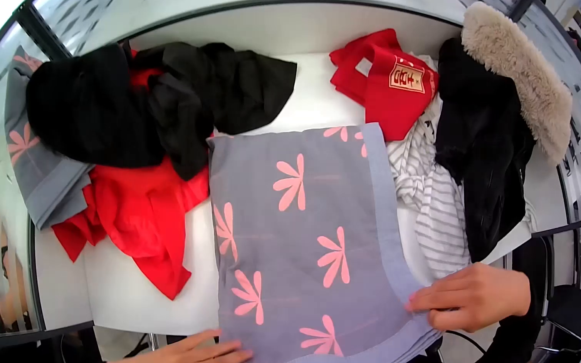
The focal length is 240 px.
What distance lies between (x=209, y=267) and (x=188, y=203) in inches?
3.95

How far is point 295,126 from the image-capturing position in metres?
0.381

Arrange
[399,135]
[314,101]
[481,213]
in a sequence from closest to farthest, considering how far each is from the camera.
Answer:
1. [481,213]
2. [399,135]
3. [314,101]

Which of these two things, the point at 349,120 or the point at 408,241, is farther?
the point at 349,120

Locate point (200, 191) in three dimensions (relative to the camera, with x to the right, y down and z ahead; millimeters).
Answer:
(-134, 15, 338)

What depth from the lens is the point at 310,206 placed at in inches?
13.30

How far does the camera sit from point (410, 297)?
0.224 meters

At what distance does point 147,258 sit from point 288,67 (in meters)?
0.413

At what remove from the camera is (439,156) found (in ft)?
1.130

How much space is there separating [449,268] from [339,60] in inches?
16.69

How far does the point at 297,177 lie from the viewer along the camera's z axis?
1.132ft

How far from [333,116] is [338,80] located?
8.1 centimetres

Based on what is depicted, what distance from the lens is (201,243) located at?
325mm

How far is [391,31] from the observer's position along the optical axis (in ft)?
1.249

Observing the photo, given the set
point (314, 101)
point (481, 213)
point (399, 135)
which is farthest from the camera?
point (314, 101)

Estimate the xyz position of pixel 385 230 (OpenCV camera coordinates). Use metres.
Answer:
(0.144, 0.072, 0.333)

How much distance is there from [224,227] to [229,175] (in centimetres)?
7.4

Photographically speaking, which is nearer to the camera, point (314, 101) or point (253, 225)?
point (253, 225)

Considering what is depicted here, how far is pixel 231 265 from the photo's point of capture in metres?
0.294

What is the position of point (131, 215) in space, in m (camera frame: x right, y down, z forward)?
(-0.240, 0.049, 0.299)

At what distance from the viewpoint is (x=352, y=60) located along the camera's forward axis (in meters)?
0.398

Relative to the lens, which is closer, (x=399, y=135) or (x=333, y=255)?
(x=333, y=255)

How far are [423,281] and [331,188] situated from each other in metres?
0.222
